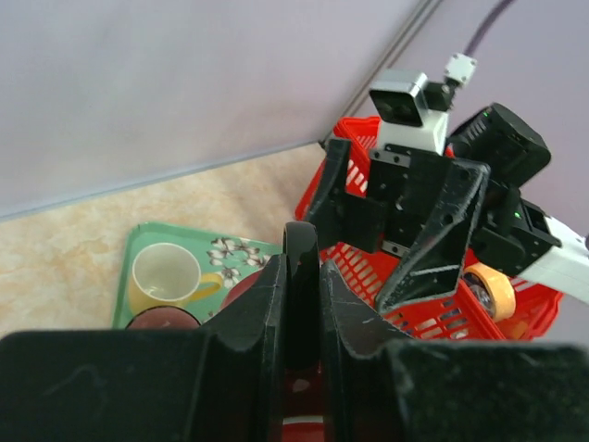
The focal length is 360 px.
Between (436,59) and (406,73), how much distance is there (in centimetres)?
63.3

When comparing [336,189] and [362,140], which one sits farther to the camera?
[362,140]

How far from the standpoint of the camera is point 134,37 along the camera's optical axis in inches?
16.34

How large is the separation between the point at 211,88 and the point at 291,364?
0.532m

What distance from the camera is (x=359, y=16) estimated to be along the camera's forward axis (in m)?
0.674

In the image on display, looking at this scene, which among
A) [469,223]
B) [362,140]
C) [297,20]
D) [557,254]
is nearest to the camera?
[469,223]

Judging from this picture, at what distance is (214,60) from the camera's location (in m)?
0.525

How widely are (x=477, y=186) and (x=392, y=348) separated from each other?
0.249m

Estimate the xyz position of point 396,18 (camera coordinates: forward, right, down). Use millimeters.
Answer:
(770, 221, -436)

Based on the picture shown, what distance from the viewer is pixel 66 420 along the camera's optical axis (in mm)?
30

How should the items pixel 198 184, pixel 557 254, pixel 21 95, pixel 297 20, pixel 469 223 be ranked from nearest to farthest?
1. pixel 469 223
2. pixel 557 254
3. pixel 21 95
4. pixel 297 20
5. pixel 198 184

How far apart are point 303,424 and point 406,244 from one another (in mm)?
225

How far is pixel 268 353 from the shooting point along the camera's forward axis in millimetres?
73

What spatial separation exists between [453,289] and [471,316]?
0.275m

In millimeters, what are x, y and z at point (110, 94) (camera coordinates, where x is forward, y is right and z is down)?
(455, -231, -160)

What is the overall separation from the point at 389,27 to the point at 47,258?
0.773m

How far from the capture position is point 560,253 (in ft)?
1.142

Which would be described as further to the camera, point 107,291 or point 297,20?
point 297,20

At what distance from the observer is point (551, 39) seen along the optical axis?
66.1 centimetres

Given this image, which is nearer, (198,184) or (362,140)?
(362,140)

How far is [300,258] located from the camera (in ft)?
0.463

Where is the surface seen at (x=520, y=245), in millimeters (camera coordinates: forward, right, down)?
(342, 218, 23)

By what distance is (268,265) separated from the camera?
0.437 feet
